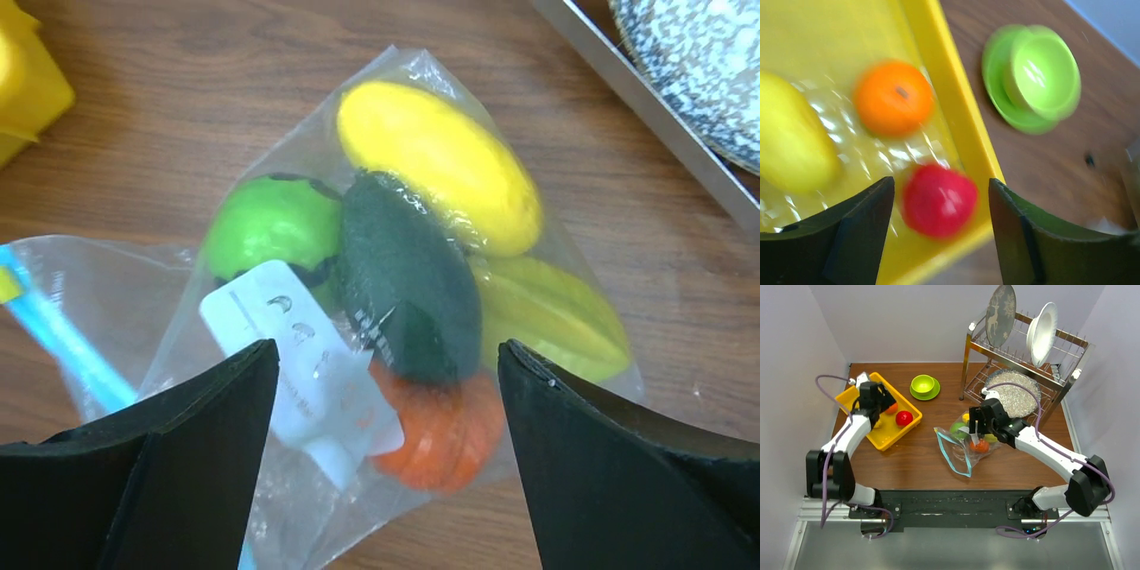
Right now, the bag at <386, 356> is 3 cm from the gripper tips.
